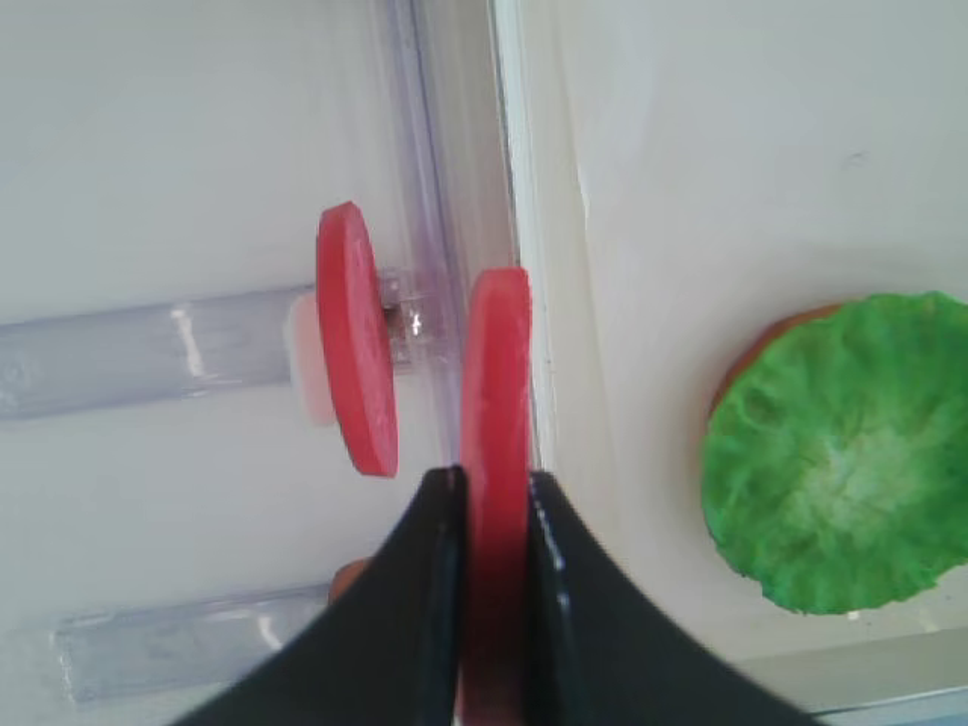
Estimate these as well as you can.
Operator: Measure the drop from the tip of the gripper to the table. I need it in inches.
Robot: Roughly 5.7 inches
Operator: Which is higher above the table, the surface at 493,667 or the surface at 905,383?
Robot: The surface at 493,667
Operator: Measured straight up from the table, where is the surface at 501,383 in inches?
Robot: Roughly 6.4 inches
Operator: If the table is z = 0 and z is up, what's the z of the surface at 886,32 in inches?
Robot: Roughly 0.0 inches
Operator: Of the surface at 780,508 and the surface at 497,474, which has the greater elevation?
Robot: The surface at 497,474
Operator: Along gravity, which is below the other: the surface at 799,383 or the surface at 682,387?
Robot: The surface at 682,387
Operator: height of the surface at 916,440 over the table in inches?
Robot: Roughly 0.7 inches
